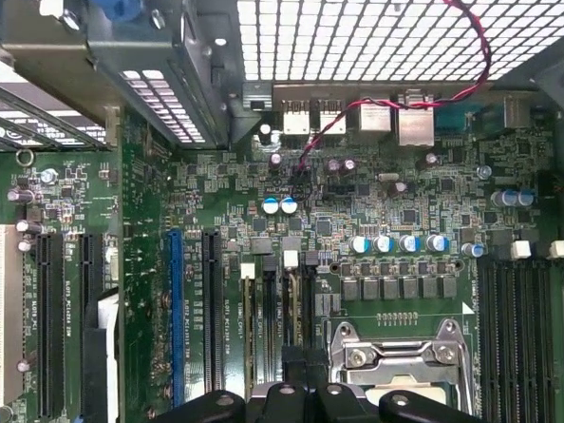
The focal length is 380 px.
- sensor-to-metal processor socket located at (403, 361) distance: 19.0 cm
- greater camera distance (the spot at pixel (145, 208), the spot at pixel (312, 113)): the spot at pixel (312, 113)
- camera-to-spot at pixel (20, 272) distance: 18.6 cm
- lens-to-spot at pixel (60, 373) distance: 18.5 cm
- the spot at pixel (73, 278) depth value: 19.0 cm
- range to the spot at pixel (227, 196): 19.6 cm
- the spot at pixel (169, 349) depth: 17.3 cm
- Euclidean the spot at pixel (169, 349)–the metal processor socket located at (403, 361): 11.6 cm
